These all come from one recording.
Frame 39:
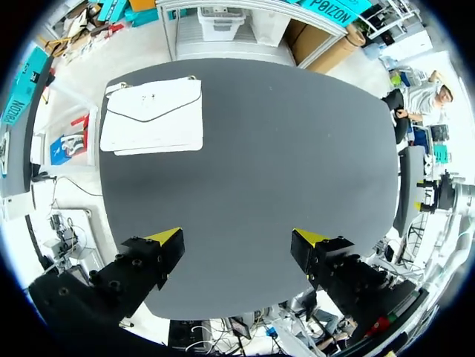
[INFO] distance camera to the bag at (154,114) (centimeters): 22.5
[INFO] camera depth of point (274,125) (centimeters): 33.5
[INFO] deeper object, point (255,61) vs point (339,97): point (339,97)
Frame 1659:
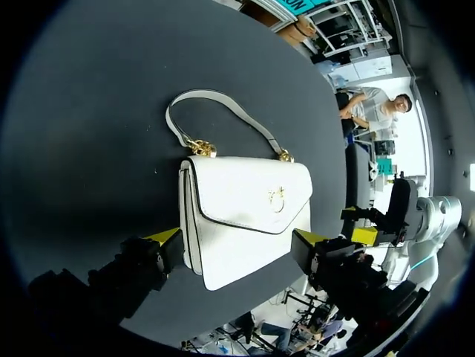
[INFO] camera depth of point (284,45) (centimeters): 32.9
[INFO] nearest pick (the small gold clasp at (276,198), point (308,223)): small gold clasp at (276,198)
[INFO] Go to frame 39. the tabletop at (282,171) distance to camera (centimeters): 34.2
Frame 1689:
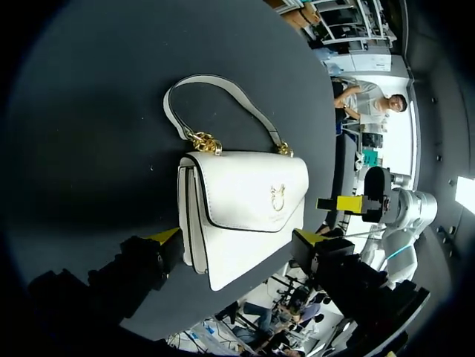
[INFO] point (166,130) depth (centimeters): 13.8
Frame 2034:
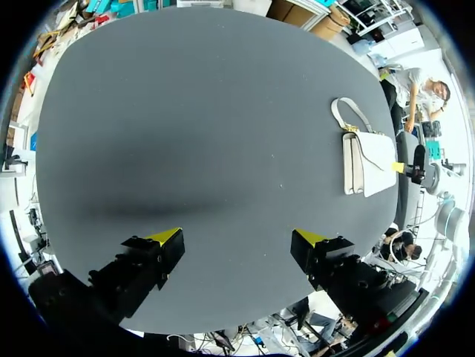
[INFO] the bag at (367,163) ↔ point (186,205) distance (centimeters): 35.3
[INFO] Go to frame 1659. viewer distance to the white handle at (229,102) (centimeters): 19.8
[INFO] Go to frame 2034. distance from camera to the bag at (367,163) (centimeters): 24.6
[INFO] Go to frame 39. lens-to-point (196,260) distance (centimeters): 31.1
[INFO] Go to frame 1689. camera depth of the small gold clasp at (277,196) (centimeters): 18.4
